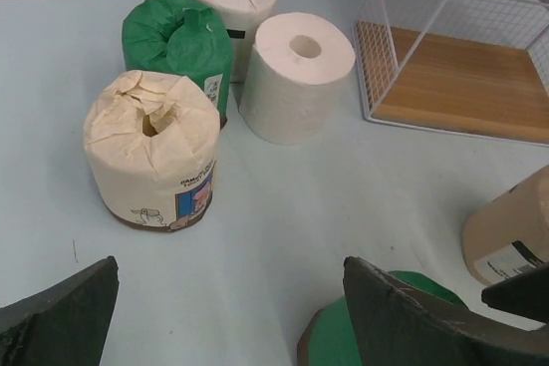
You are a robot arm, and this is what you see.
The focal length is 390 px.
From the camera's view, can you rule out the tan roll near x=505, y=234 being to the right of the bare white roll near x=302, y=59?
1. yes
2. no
2. no

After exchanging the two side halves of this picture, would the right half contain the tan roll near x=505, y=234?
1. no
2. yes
1. no

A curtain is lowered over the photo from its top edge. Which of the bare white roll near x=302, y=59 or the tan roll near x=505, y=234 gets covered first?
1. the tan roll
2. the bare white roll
2. the bare white roll

